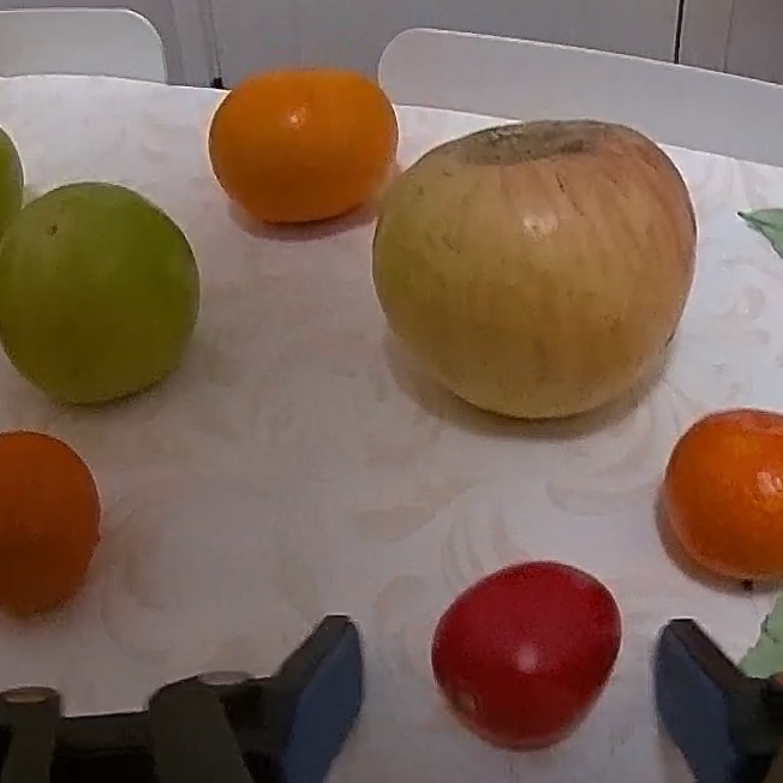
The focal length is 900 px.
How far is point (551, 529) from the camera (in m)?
0.189
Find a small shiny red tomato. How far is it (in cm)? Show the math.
Location: (525, 650)
Opposite edges: (470, 730), (580, 571)
Size in pixels = sqrt((580 - 470)^2 + (730 - 571)^2) = 193 px
Actual size: about 3.3 cm
Distance from the camera = focal length * actual size / size in pixels = 900 * 3.3 / 193 = 15.4 cm
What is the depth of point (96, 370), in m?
0.196
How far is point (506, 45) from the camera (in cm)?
28.4
